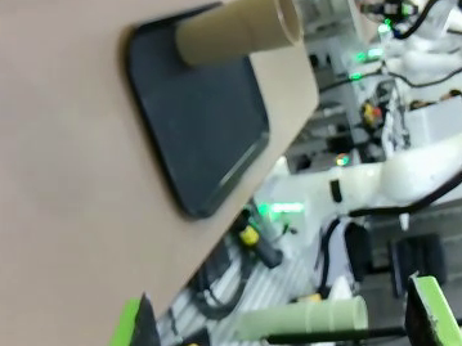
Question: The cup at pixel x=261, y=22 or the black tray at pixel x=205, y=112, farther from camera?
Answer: black tray

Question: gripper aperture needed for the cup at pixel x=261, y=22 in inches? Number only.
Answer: 2.7

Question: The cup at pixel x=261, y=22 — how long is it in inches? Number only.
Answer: 6.6

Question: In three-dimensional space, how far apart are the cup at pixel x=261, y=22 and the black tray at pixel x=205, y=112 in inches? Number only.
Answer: 6.5

